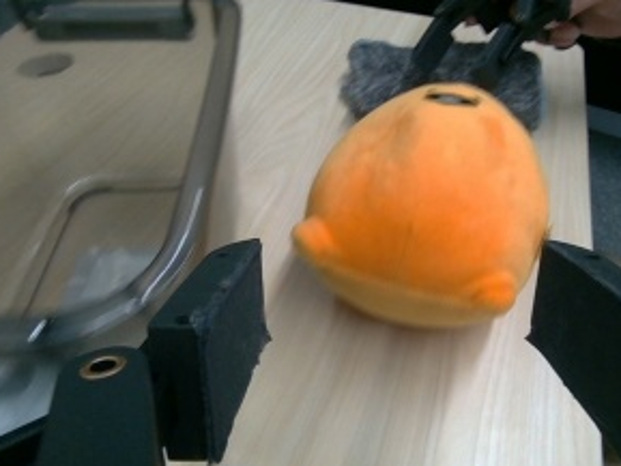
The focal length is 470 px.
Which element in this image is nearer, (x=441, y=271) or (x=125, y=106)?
(x=441, y=271)

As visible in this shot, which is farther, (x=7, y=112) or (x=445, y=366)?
(x=7, y=112)

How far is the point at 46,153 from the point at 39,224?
0.06m

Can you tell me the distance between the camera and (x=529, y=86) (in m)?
0.37

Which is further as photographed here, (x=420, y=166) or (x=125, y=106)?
(x=125, y=106)

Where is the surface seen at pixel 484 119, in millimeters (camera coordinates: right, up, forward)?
(87, 57, 225)

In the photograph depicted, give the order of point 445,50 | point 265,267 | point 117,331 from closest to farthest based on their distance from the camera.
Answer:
point 117,331, point 265,267, point 445,50

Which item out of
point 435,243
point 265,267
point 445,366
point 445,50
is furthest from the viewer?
point 445,50

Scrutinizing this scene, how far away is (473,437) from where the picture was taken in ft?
0.73

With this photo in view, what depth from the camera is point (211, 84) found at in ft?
0.68

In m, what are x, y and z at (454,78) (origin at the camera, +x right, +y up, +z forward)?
(0.118, 0.126, 0.371)

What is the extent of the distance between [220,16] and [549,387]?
27.4 centimetres

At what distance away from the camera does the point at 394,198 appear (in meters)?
0.21

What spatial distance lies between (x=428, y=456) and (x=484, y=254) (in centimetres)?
10.3

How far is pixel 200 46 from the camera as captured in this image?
297 mm

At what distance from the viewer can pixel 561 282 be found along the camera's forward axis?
8.8 centimetres

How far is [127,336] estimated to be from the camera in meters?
0.13

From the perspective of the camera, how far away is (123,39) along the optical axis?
0.30 m

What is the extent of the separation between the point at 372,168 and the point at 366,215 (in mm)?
25

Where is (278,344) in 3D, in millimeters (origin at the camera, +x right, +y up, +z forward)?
(-17, -63, 265)

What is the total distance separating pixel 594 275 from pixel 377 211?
13.3cm

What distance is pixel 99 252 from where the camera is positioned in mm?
317

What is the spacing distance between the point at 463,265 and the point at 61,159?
310 millimetres
